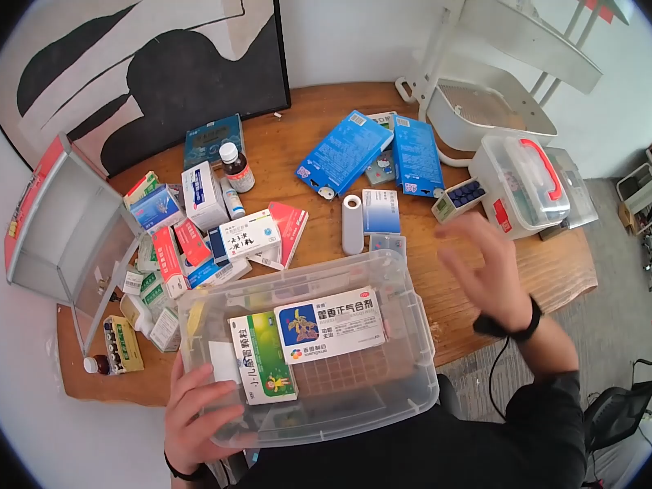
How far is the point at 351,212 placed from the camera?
1.458 feet

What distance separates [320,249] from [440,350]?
28.0 centimetres

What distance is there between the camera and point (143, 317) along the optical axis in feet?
1.19

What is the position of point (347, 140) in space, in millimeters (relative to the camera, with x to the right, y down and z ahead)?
(42, -204, 461)

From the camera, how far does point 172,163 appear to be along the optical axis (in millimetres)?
514

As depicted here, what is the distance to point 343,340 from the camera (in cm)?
33.9

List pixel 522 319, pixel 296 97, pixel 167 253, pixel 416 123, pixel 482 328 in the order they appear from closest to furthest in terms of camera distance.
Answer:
pixel 522 319, pixel 482 328, pixel 167 253, pixel 416 123, pixel 296 97

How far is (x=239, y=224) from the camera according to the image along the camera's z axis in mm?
409

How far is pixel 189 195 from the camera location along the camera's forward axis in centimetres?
39.5

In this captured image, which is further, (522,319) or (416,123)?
(416,123)

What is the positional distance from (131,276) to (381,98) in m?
0.71

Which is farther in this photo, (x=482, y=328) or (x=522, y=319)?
(x=482, y=328)

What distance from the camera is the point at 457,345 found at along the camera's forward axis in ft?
1.24

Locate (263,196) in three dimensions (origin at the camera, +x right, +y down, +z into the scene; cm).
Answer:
(-12.3, -9.5, 47.9)

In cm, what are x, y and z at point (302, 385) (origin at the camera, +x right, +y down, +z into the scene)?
(-4.0, 22.9, 35.8)

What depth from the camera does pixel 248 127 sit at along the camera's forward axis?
54.7 cm

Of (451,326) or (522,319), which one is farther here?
(451,326)

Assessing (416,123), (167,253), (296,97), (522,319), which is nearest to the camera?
(522,319)

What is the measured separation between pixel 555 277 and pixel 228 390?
697 mm

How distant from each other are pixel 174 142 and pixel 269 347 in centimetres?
54.0

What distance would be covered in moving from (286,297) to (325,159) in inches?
10.55

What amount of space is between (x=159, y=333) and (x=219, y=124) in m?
0.47

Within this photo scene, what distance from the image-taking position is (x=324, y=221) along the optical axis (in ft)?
1.50
